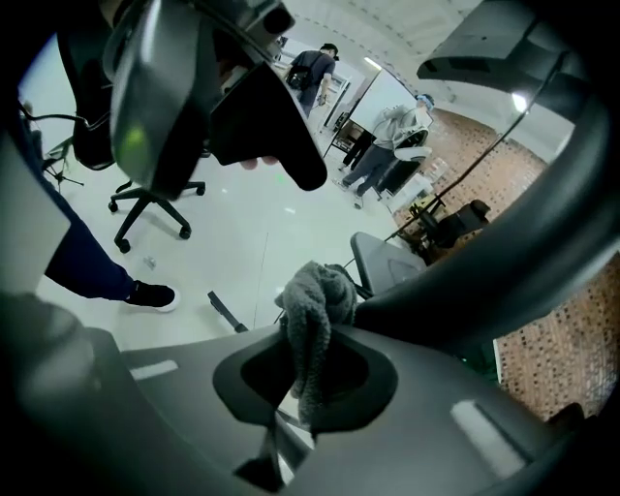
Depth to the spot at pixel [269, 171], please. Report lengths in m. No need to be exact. 1.4 m.
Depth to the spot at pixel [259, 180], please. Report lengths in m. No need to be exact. 1.2 m.
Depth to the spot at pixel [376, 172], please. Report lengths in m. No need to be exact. 1.8 m.
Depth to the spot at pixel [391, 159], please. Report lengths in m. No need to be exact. 1.6 m.
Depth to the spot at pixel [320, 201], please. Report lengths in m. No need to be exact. 1.5 m.
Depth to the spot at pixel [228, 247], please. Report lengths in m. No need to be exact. 0.8 m.
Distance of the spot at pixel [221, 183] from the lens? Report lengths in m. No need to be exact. 1.0 m.
